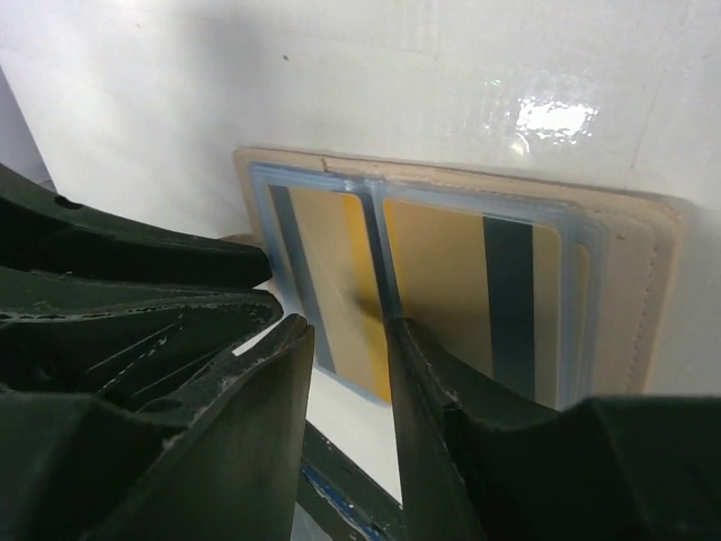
I'm checking: the surface at (334,479) further than 0.1 meters from the camera?
Yes.

Where along the depth axis is the surface at (194,365), counting from the camera? Answer in m. Digits only.
0.168

Given the surface at (190,307) and the surface at (447,404), return the one closer to the camera.
surface at (447,404)

Tell me how far into the scene the surface at (409,388) sits, measured from the camera. Answer in m. Digits only.
0.093

What depth would a depth sensor at the camera report for the surface at (357,476)? Answer in m. Digits only.
0.256

what's the real distance the surface at (194,365) to the surface at (409,388)
Answer in m. Digits only.
0.106

What's the depth to the surface at (694,152)? Answer in m. Digits only.
0.079

How distant is the surface at (447,404) from the surface at (334,479)? Answer in m. Digits only.
0.245

